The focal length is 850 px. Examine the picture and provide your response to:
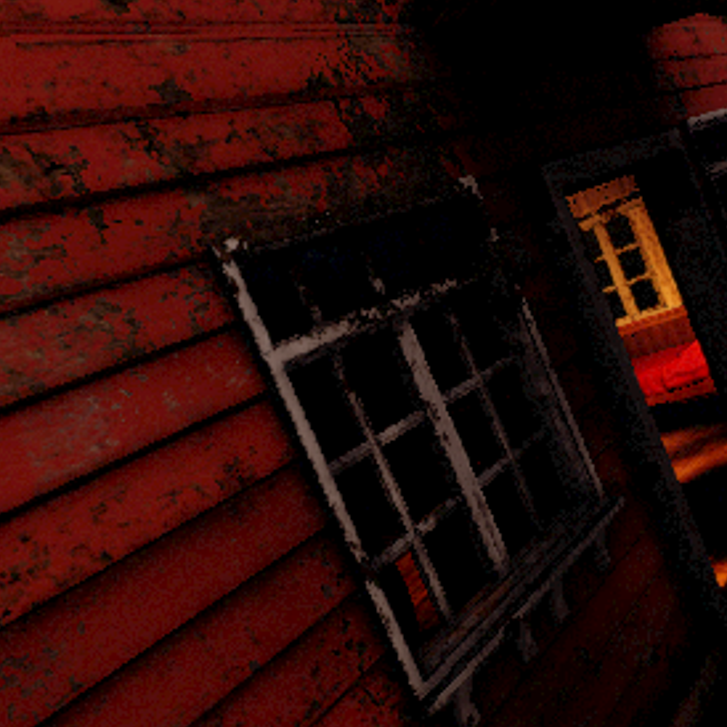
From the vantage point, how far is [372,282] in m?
3.01

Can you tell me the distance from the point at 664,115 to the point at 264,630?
168 inches

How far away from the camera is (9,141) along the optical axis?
84.1 inches

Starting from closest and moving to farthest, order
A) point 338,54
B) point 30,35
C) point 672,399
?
1. point 30,35
2. point 338,54
3. point 672,399

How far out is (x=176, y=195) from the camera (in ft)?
8.01

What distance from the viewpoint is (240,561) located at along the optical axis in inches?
88.2

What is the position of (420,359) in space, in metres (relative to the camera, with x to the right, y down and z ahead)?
(0.21, -0.01, 3.03)

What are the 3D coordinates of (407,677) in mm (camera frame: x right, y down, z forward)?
(136, 940, 2480)

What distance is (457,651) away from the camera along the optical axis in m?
2.65

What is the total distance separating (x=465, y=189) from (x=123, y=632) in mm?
2190

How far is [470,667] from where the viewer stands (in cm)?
259

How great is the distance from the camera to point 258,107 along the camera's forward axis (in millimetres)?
2768

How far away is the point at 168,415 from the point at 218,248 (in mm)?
518

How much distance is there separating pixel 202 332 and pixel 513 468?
1.47 metres

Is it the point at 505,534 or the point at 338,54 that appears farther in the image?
the point at 505,534

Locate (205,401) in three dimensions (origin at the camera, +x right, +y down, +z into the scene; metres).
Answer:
(-0.42, 0.11, 2.30)

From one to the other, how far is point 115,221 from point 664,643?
2881 mm

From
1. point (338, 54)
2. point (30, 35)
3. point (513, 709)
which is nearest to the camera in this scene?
point (30, 35)

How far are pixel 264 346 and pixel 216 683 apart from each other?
0.92 meters

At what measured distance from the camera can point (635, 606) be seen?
3.51 metres

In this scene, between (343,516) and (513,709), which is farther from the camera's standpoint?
(513,709)

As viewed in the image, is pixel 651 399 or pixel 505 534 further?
pixel 651 399

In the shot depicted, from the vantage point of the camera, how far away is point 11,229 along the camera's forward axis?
2.08m
